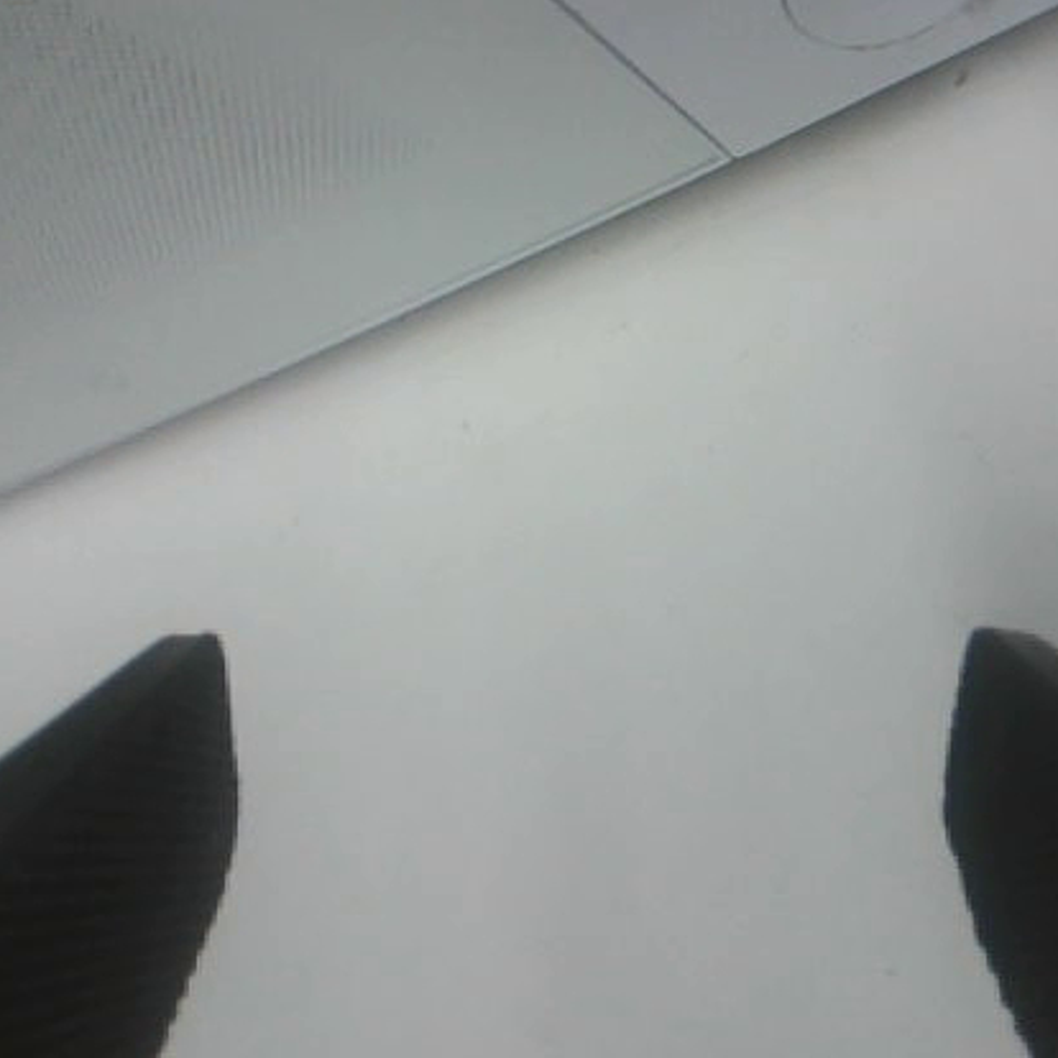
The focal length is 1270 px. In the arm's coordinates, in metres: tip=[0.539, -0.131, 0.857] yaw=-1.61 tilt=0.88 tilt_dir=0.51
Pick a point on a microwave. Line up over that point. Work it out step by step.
Microwave: at (144, 113)
Where the gripper would land: (950, 790)
Offset right in the picture ≈ -0.113 m
Offset up in the picture ≈ 0.120 m
Picture right, in the arm's axes = (cos(yaw), sin(yaw)) = (cos(-1.61), sin(-1.61)) = (-0.039, -0.999)
Picture up, in the arm's axes = (-sin(yaw), cos(yaw)) = (0.999, -0.039)
Move = offset right × picture right + offset up × picture up = -0.113 × (-0.039, -0.999) + 0.120 × (0.999, -0.039) = (0.124, 0.108) m
Target = tip + move = (0.539, -0.131) + (0.124, 0.108) = (0.663, -0.023) m
Distance to move = √(0.124² + 0.108²) = 0.164 m
Lined up to begin with (within 0.02 m)? 0.164 ≥ 0.02, so no
